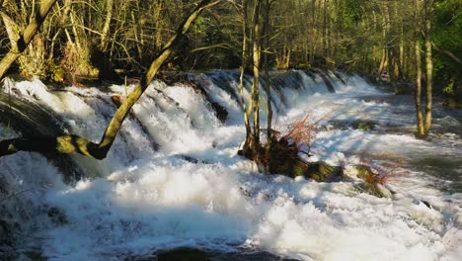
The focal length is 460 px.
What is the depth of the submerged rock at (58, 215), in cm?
663.3
